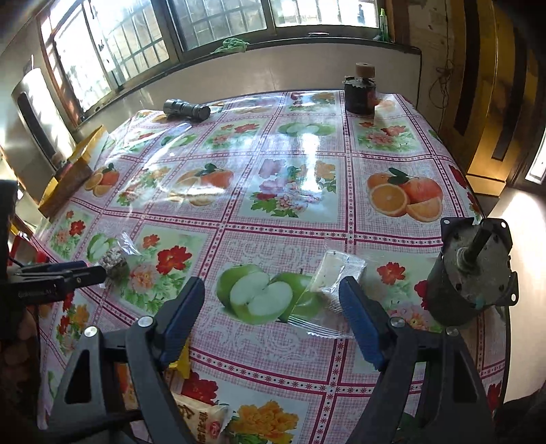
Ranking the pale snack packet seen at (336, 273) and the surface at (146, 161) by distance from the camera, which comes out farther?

the surface at (146, 161)

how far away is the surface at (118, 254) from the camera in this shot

18.6 cm

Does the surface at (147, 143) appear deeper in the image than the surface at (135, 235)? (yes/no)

yes

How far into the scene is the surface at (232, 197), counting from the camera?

22.4 cm

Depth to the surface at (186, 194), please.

24.4 cm

